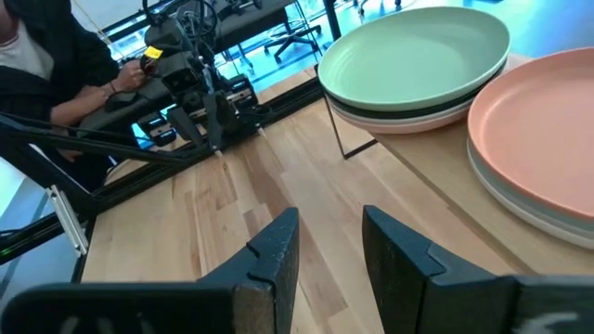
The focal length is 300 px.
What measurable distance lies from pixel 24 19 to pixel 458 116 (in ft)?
4.053

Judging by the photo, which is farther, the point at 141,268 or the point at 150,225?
the point at 150,225

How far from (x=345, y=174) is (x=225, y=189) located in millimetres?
237

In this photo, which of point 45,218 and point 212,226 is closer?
point 212,226

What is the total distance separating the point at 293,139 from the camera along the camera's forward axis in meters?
0.634

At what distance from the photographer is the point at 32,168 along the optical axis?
0.568m

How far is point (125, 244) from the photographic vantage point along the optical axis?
568 mm

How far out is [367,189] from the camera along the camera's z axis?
474mm

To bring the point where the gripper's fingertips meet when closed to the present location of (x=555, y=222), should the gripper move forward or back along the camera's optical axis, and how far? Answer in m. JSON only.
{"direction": "forward", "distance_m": 0.071}

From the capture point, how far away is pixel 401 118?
0.283 m

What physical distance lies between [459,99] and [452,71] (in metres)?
0.072

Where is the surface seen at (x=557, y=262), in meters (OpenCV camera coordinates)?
(0.161, 0.060, 0.189)

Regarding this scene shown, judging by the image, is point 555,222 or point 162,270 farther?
point 162,270

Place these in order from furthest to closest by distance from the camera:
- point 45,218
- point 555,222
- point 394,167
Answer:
point 45,218
point 394,167
point 555,222

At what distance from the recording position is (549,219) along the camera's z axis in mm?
183

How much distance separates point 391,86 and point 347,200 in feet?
0.649

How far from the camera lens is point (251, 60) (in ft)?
11.512

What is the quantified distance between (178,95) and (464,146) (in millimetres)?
399

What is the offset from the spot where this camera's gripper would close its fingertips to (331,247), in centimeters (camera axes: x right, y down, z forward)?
(3.0, 9.2, 31.2)

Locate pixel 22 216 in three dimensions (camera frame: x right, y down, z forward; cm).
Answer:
(-246.6, 43.0, 262.7)

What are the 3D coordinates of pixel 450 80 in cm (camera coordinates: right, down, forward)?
(15.5, -9.2, 31.4)

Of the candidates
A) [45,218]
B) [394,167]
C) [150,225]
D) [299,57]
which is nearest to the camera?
[394,167]

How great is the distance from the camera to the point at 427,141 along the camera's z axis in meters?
0.298

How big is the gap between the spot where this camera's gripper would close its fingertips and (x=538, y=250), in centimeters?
17.3

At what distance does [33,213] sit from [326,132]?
3.137m

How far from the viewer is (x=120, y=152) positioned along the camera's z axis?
0.614 m

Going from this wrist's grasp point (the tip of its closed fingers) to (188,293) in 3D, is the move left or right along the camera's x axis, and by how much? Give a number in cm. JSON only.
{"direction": "left", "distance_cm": 2.4}
